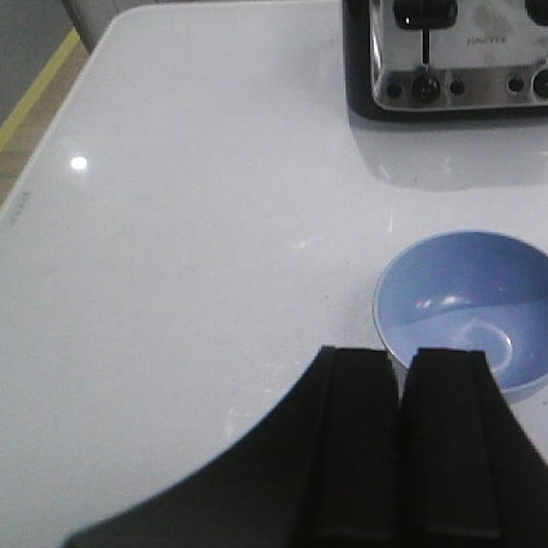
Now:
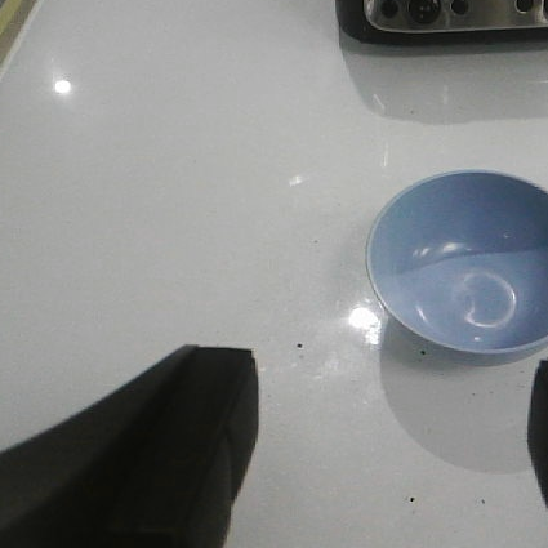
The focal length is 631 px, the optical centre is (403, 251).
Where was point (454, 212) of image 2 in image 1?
[454, 268]
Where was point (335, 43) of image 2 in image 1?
[345, 120]
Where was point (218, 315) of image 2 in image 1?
[234, 365]
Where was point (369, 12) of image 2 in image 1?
[375, 93]
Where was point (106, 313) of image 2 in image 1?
[130, 364]
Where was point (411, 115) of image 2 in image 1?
[415, 183]
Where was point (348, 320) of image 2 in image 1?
hidden
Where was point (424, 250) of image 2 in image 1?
[426, 303]
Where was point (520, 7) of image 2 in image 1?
[511, 88]
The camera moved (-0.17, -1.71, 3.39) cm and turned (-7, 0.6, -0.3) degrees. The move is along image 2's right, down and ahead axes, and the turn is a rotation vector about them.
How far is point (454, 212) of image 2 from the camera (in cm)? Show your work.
In image 1: (454, 268)
Lens distortion: small
Corrected for the turn = (454, 268) rotated by (7, -0.6, 0.3) degrees = (448, 191)
Disparity in y = 191 - 212 = -21 px
Pixels from centre = 191 - 251 = -60 px
Depth = (focal length * move down - pixels from centre * move ahead) / disparity = (631 * (-1.71) - (-60) * 3.39) / (-21) = (-1079.01 - (-203.4)) / (-21) = -875.61 / (-21) = 41.7 cm
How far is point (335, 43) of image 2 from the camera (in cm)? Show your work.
In image 1: (345, 120)
Lens distortion: small
Corrected for the turn = (345, 120) rotated by (7, -0.6, 0.3) degrees = (337, 37)
Disparity in y = 37 - 43 = -6 px, too small to triangulate
Depth ≈ 58.4 cm
